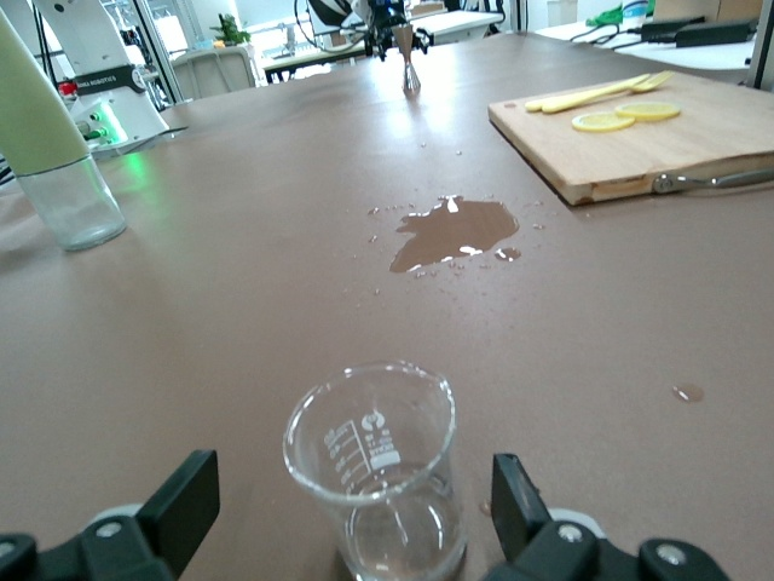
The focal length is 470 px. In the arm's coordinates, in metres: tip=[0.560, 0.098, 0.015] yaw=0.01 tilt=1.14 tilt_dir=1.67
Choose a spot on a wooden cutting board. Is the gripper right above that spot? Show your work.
Wooden cutting board: pixel (721, 136)
Spot straight below the gripper: (371, 497)
Error right in the picture ~ 0.289 m
Error up in the picture ~ 0.278 m
Picture right, in the arm's axes = (cos(yaw), sin(yaw)) = (cos(0.01), sin(0.01)) = (1.000, 0.010)
Picture up, in the arm's axes = (-sin(yaw), cos(yaw)) = (-0.010, 1.000)
Move = error right * picture right + error up * picture up = 0.289 * (1.000, 0.010) + 0.278 * (-0.010, 1.000) = (0.286, 0.281) m
New position = tip + move = (0.560, 0.098) + (0.286, 0.281) = (0.846, 0.379) m
Distance to move = sqrt(0.286**2 + 0.281**2) = 0.401 m
Lined up (within 0.02 m)? 0.401 >= 0.02, so no
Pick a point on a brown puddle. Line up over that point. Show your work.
Brown puddle: pixel (457, 229)
Spot straight below the gripper: (371, 497)
Error right in the picture ~ 0.062 m
Error up in the picture ~ 0.224 m
Picture right, in the arm's axes = (cos(yaw), sin(yaw)) = (cos(0.01), sin(0.01)) = (1.000, 0.010)
Picture up, in the arm's axes = (-sin(yaw), cos(yaw)) = (-0.010, 1.000)
Move = error right * picture right + error up * picture up = 0.062 * (1.000, 0.010) + 0.224 * (-0.010, 1.000) = (0.060, 0.225) m
New position = tip + move = (0.560, 0.098) + (0.060, 0.225) = (0.620, 0.323) m
Distance to move = sqrt(0.060**2 + 0.225**2) = 0.233 m
Lined up already (within 0.02 m)? 0.233 >= 0.02, so no
